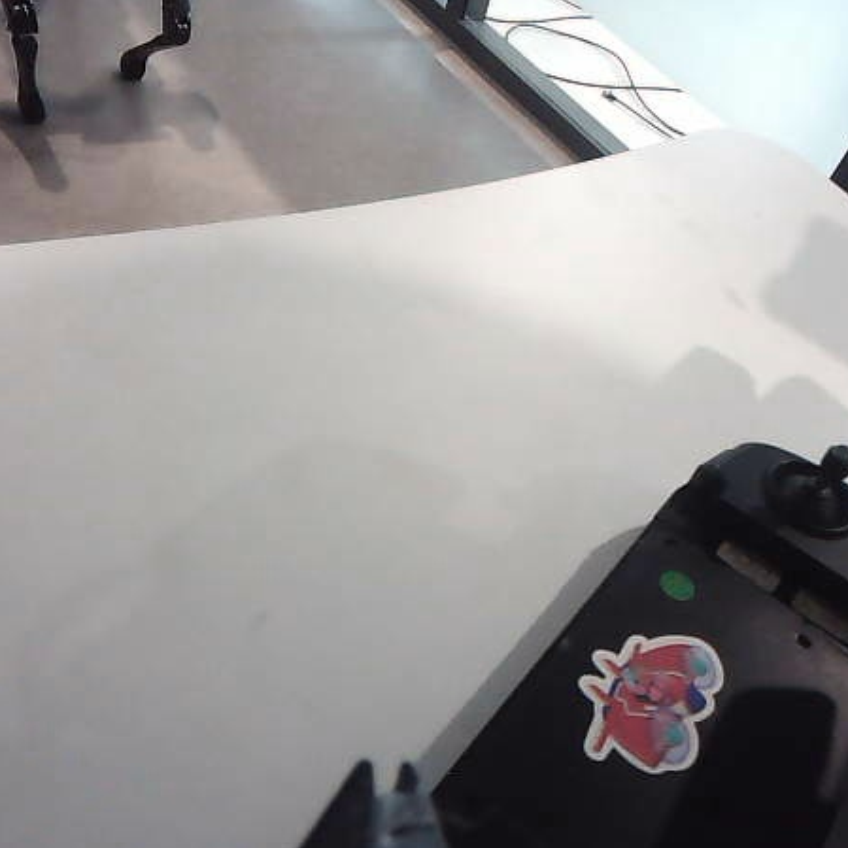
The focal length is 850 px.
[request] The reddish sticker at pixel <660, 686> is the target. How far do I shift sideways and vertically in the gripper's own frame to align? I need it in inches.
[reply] 2.4 inches to the right and 3.5 inches down
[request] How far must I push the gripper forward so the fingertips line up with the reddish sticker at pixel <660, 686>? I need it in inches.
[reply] approximately 4.3 inches
